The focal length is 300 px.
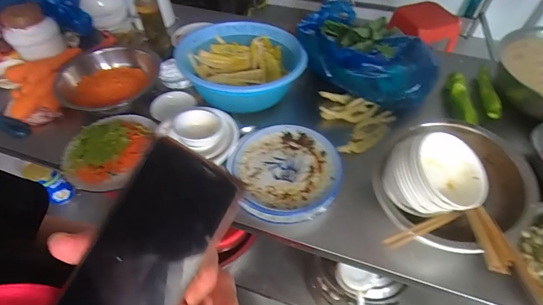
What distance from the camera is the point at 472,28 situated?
2.059 m

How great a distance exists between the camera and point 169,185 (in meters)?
0.212

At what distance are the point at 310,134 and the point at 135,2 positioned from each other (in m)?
0.800

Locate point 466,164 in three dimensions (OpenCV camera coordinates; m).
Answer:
(0.375, 0.023, 0.585)

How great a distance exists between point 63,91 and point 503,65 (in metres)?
1.190

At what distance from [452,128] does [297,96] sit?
405mm

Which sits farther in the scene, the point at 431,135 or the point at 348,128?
the point at 348,128

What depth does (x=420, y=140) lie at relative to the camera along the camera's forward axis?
1.845 feet

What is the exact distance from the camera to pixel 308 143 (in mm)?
729

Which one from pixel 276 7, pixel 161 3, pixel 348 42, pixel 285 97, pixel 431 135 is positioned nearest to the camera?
pixel 431 135

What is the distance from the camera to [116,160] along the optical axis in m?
0.717

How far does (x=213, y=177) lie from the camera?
0.680ft

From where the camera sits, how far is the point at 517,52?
2.687 ft

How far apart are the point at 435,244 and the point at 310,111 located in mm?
465

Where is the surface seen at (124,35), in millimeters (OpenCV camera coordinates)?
(-508, -405, 1052)

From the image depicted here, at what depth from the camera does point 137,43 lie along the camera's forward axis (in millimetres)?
963

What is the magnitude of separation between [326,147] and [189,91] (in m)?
0.439

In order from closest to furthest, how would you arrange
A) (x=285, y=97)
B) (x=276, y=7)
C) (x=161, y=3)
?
(x=285, y=97) < (x=161, y=3) < (x=276, y=7)

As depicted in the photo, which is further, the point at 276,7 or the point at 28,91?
the point at 276,7

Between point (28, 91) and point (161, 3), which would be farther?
point (161, 3)

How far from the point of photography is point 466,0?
1.953 m

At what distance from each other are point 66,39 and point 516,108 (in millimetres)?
1413

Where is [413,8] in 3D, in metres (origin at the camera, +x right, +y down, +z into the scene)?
(0.760, -0.771, 1.626)
